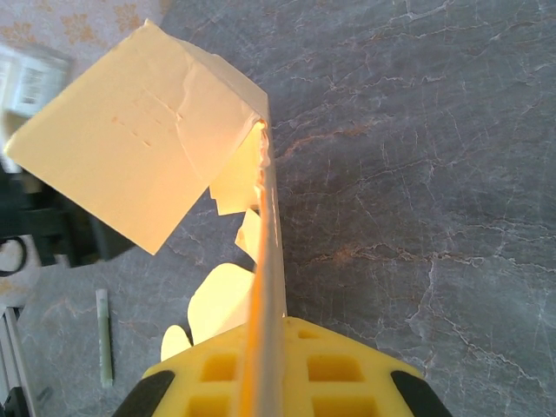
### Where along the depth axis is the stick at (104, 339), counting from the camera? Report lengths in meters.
0.391m

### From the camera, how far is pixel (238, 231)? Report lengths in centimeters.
31.8cm

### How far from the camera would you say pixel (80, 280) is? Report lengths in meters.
0.493m

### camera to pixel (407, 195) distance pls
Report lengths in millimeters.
227mm

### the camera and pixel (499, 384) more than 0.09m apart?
Yes

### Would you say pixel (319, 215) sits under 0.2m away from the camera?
No

